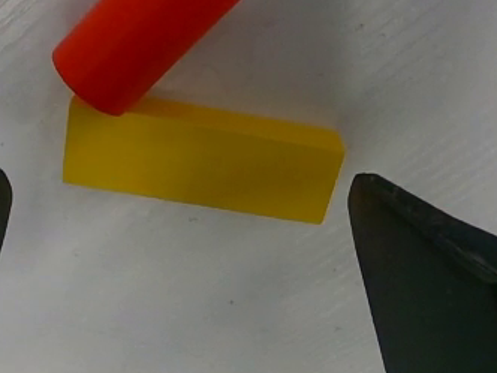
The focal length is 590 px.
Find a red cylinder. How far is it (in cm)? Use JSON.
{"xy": [157, 11], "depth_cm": 13.0}
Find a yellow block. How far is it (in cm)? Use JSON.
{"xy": [204, 161], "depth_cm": 15.8}
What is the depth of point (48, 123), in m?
0.167
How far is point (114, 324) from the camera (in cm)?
19.9
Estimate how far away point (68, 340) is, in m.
0.202
